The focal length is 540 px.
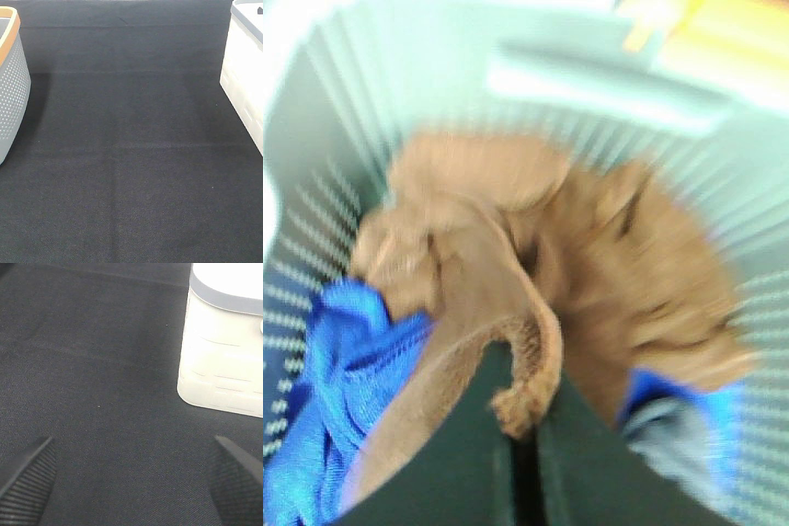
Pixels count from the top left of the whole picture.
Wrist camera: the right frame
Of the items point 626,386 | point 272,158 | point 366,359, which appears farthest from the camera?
point 626,386

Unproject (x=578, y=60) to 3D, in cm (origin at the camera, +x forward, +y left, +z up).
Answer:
(23.4, -2.3, 8.9)

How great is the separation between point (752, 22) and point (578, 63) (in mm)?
76

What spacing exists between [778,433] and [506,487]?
26.2cm

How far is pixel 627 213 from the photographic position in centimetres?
32.7

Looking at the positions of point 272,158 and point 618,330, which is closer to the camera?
point 272,158

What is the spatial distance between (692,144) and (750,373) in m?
0.137

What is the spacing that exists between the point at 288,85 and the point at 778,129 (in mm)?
210

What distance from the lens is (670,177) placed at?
313 millimetres

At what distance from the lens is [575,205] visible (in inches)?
12.86

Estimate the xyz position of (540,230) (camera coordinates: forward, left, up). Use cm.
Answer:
(32.3, -0.9, 1.9)

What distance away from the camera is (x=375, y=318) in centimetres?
30.5

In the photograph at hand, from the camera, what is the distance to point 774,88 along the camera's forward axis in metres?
0.233

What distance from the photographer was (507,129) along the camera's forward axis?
297mm

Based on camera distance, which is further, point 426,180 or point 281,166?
point 426,180

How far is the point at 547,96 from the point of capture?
26.4 cm

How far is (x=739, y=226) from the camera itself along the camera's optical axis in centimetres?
32.4
